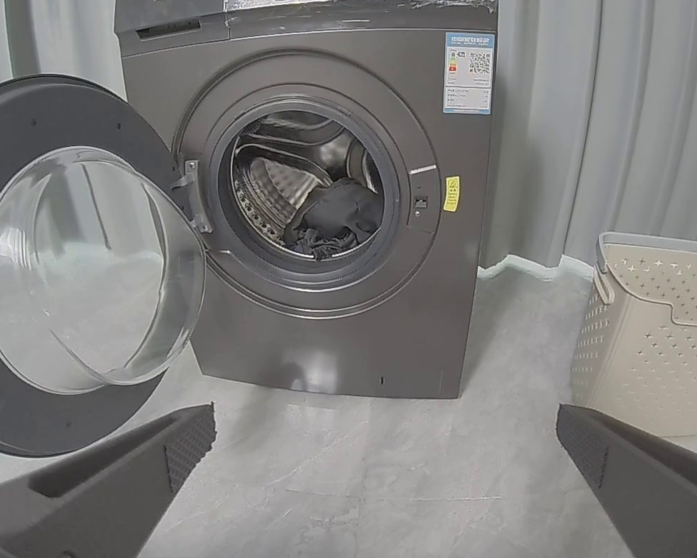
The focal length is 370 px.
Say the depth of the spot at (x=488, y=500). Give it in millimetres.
Somewhere near 591 mm.

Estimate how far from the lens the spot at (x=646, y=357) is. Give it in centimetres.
Its depth is about 52.8 cm.

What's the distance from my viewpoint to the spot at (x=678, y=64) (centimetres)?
About 74.4 cm from the camera.

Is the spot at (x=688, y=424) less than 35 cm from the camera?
no

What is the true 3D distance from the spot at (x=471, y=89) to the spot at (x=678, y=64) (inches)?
I get 38.4 in.

